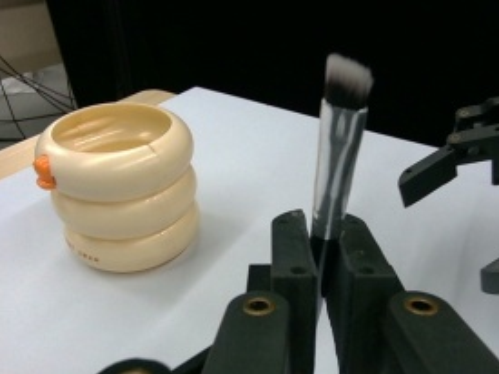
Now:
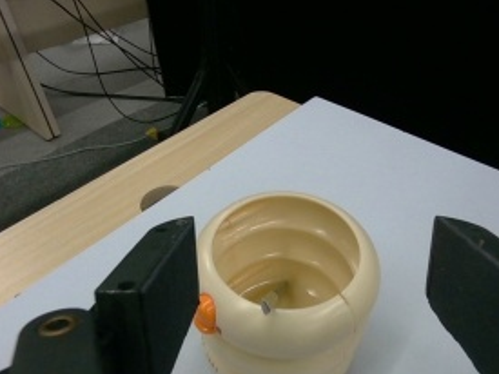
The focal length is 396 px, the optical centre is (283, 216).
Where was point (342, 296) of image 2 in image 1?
[149, 146]
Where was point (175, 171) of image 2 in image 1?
hidden
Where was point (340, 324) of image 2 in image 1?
[146, 166]
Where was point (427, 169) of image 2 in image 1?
[281, 128]
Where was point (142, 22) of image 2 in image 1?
[59, 70]
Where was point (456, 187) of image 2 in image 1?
[303, 137]
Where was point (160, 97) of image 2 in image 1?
hidden
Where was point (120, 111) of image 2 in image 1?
hidden
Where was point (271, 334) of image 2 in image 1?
[90, 173]
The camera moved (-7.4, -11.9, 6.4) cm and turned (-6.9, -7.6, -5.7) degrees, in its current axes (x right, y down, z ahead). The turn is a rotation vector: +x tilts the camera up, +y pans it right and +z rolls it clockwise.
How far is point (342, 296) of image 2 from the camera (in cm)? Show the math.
In image 1: (149, 146)
Lens distortion: small
With the camera's turn undone = (149, 146) rotated by (6.9, 7.6, 5.7) degrees = (212, 88)
Disparity in y = 88 − 296 = -208 px
Pixels from centre = 88 − 216 = -128 px
Depth = (focal length × move down − pixels from centre × move ahead) ÷ disparity = (396 × (-11.9) − (-128) × 6.4) ÷ (-208) = (-4712.4 − (-819.2)) ÷ (-208) = -3893.2 ÷ (-208) = 18.7 cm
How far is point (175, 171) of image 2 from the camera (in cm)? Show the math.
In image 1: hidden, so can't triangulate
Estimated depth ≈ 43.4 cm
